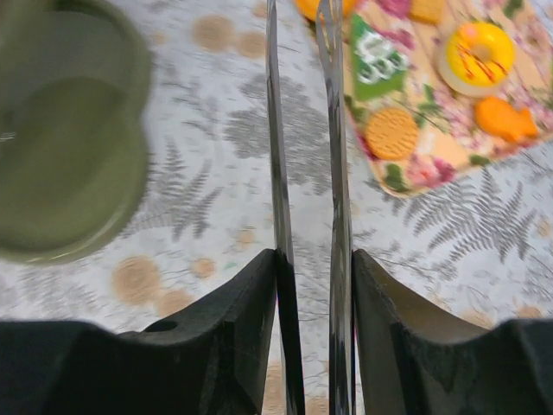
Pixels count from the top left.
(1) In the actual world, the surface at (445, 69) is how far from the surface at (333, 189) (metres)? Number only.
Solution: 0.150
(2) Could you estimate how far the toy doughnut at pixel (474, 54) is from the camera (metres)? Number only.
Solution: 0.312
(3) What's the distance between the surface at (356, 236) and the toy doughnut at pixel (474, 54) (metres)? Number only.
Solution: 0.191
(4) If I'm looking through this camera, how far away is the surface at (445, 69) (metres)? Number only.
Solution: 0.325
